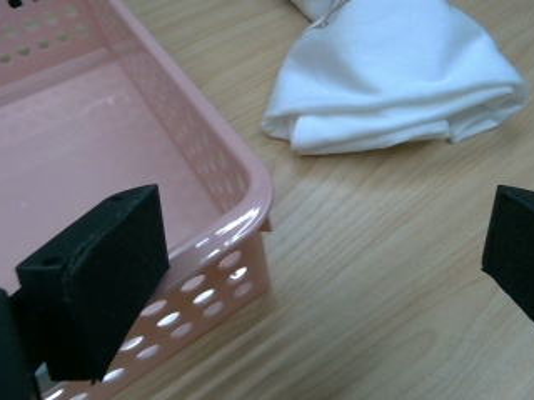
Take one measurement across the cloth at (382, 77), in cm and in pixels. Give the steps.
Physical span: about 14.3 cm
Edges: (277, 77), (521, 77)
Apparent span = 521 - 277 = 244 px
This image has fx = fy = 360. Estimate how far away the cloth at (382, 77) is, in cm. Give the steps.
Distance = focal length * physical span / apparent span = 360 * 14.3 / 244 = 21.1 cm
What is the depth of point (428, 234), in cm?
19.0
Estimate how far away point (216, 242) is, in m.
0.101
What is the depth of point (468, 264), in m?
0.179
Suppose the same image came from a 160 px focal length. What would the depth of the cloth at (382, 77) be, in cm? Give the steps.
Distance = focal length * physical span / apparent span = 160 * 14.3 / 244 = 9.4 cm
